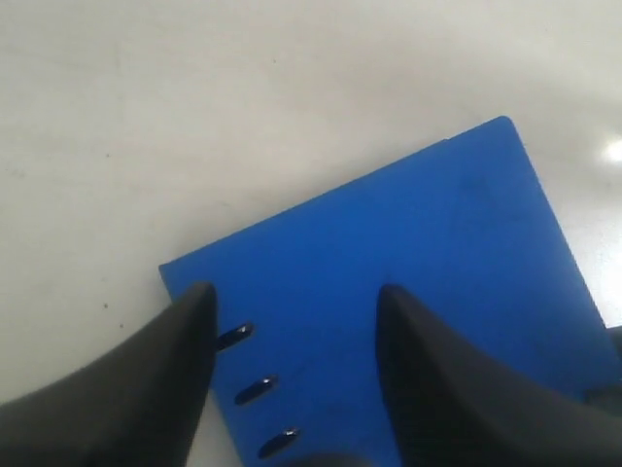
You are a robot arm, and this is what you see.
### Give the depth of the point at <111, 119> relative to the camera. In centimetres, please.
The point at <111, 119> has a depth from the camera of 17.9 cm.

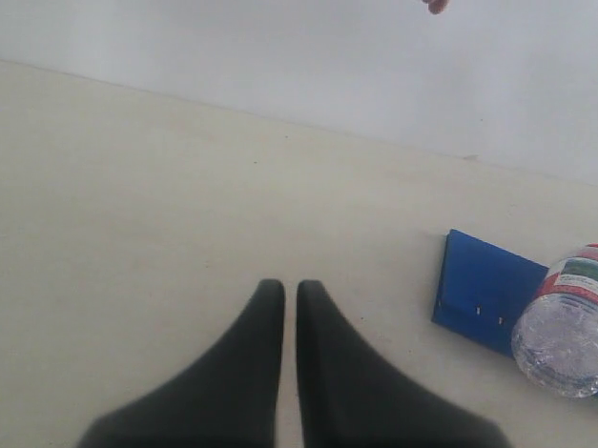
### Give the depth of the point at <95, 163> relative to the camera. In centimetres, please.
The point at <95, 163> has a depth from the camera of 46.1 cm.

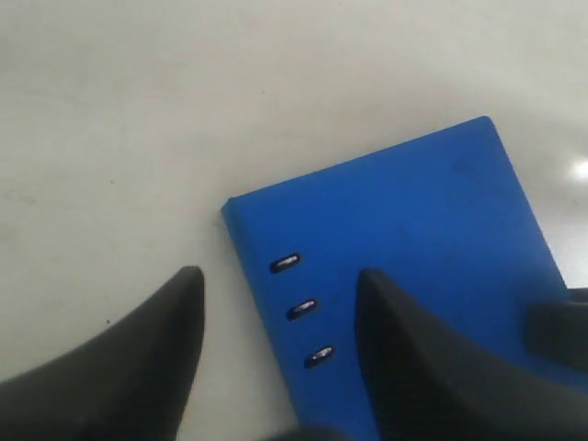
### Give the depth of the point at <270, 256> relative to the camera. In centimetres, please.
The point at <270, 256> has a depth from the camera of 18.1 cm.

